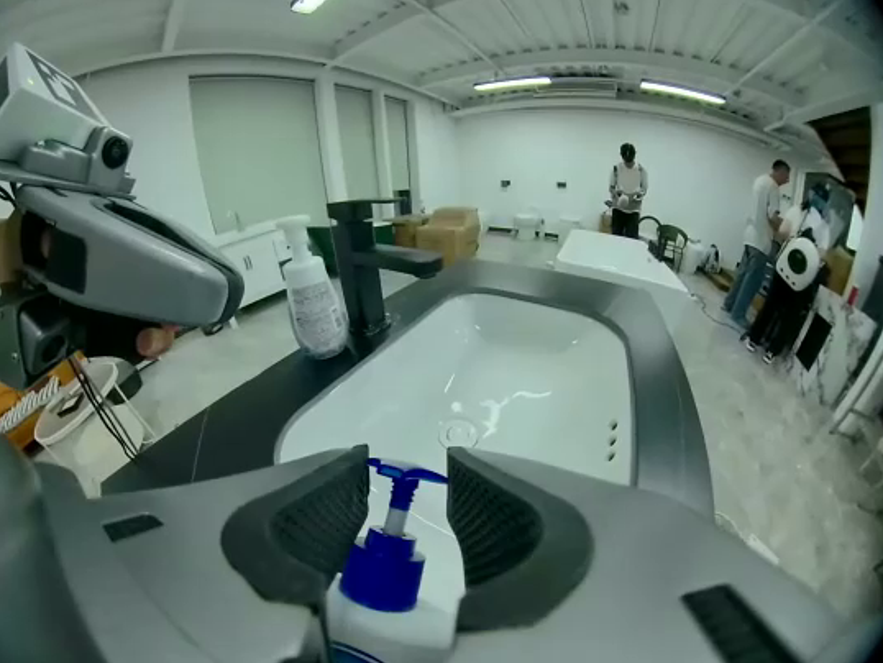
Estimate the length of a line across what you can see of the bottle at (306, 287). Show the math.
Real size ≈ 5.2 cm
Edge pixels: (287, 293), (330, 282)
Size in pixels = √((330 − 287)² + (293 − 282)²) = 44 px
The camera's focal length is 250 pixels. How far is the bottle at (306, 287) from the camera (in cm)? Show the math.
Depth = focal length × real size ÷ size in pixels = 250 × 5.2 ÷ 44 = 29.5 cm
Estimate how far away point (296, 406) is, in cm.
25.2
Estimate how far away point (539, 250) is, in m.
3.641
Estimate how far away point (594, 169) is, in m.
3.230
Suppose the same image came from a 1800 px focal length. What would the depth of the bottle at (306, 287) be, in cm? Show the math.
Depth = focal length × real size ÷ size in pixels = 1800 × 5.2 ÷ 44 = 212.7 cm
